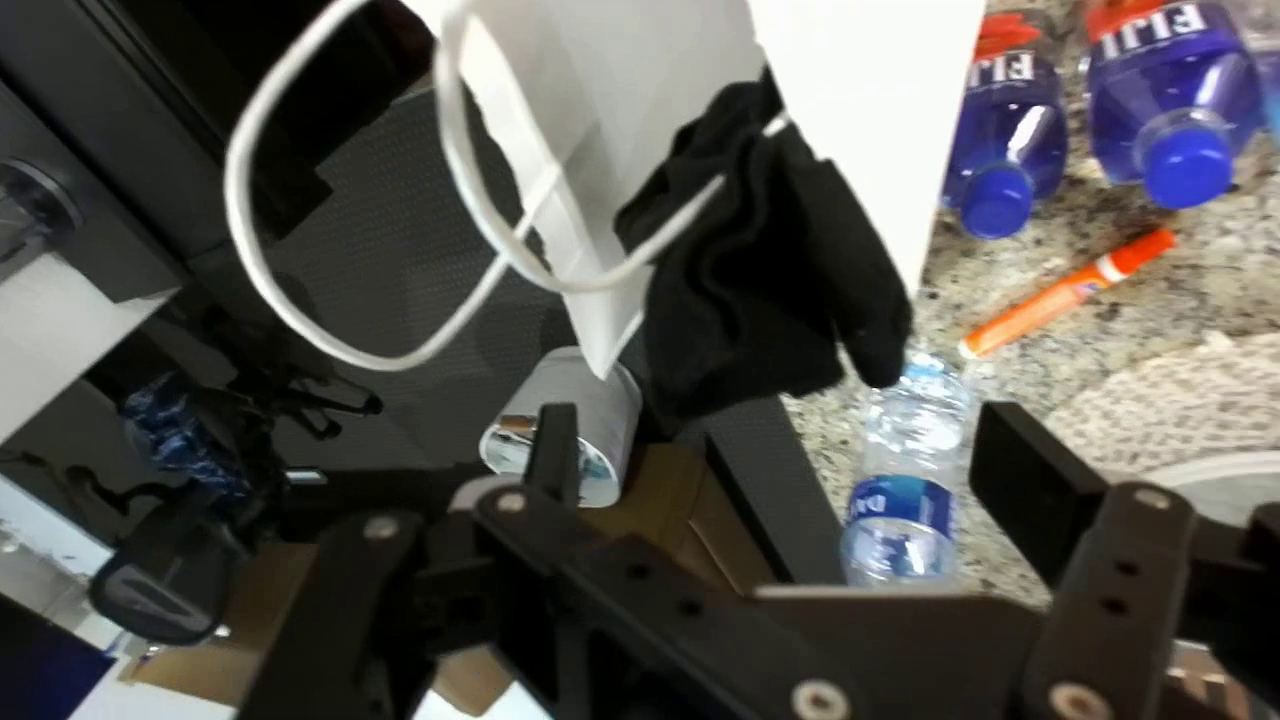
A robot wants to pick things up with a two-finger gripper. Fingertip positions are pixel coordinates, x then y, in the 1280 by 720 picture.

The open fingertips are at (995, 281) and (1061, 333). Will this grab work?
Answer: Yes

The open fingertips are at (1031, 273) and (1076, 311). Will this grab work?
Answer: Yes

